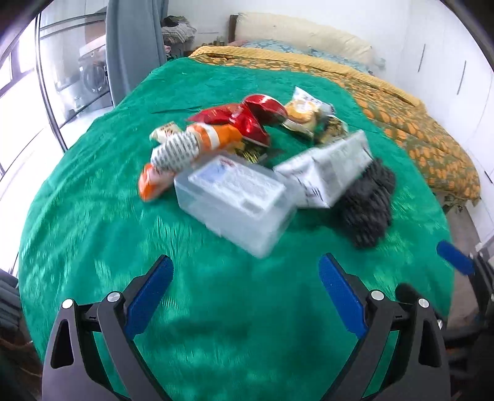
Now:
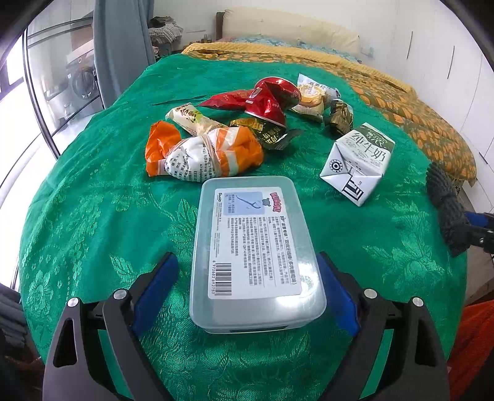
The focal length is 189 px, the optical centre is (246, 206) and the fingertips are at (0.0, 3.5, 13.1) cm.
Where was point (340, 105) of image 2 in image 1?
[333, 122]
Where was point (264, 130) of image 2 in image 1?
[245, 149]
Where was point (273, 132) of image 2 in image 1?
[253, 152]
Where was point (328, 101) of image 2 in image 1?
[322, 117]
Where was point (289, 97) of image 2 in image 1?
[273, 115]
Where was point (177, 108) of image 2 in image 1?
[161, 128]
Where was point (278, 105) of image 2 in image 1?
[260, 124]
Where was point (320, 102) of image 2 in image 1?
[311, 119]
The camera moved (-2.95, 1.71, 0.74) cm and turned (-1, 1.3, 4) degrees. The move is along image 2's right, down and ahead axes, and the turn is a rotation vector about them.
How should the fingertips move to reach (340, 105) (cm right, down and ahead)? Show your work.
Same point in image 1: (333, 122)
Lens distortion: too large to triangulate
Depth ≈ 23.2 cm
Right of the camera ≈ 14.4 cm
Down from the camera ≈ -15.6 cm
From the fingertips = (right, down, depth) − fingertips = (14.4, -15.6, 23.2) − (0.0, 3.5, 13.1) = (14.4, -19.1, 10.1) cm
Between the fingers? no
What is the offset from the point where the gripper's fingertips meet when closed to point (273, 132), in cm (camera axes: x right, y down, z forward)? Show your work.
Same point in image 1: (253, 152)
Lens distortion: small
Without the rotation = (253, 152) rotated by (1, -1.3, -4) degrees = (245, 148)
Disparity in x = 245 − 273 = -28 px
Pixels from centre = 245 − 246 = -1 px
Depth = (focal length × move right − pixels from centre × move ahead) ÷ disparity = (189 × (-2.95) − (-1) × 0.74) ÷ (-28) = (-557.55 − (-0.74)) ÷ (-28) = -556.81 ÷ (-28) = 19.9 cm
Right of the camera ≈ 3.0 cm
Down from the camera ≈ -8.3 cm
From the fingertips = (right, down, depth) − fingertips = (3.0, -8.3, 19.9) − (0.0, 3.5, 13.1) = (3.0, -11.8, 6.8) cm
Between the fingers? no
